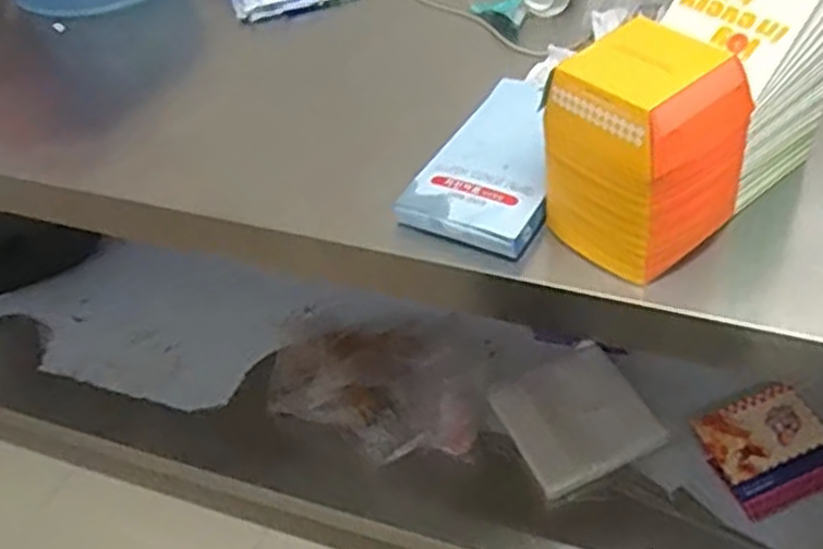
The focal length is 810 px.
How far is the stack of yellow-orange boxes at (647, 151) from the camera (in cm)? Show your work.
Edge pixels: (646, 18), (646, 285)
Actual size ≈ 20.5 cm
Apparent size = 285 - 18 = 267 px
Depth = focal length · actual size / apparent size = 810 · 20.5 / 267 = 62.2 cm
